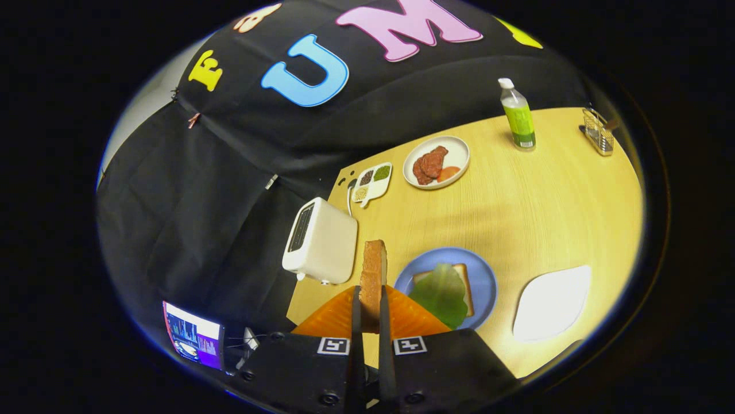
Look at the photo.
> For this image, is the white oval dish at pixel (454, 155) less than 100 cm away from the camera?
yes
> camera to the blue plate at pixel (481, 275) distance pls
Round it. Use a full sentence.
The blue plate at pixel (481, 275) is at a depth of 27 cm.
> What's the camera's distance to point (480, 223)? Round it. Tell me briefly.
The scene depth at point (480, 223) is 34 cm.
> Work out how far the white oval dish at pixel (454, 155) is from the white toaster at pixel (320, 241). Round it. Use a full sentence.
The 3D distance between the white oval dish at pixel (454, 155) and the white toaster at pixel (320, 241) comes to 45 cm.
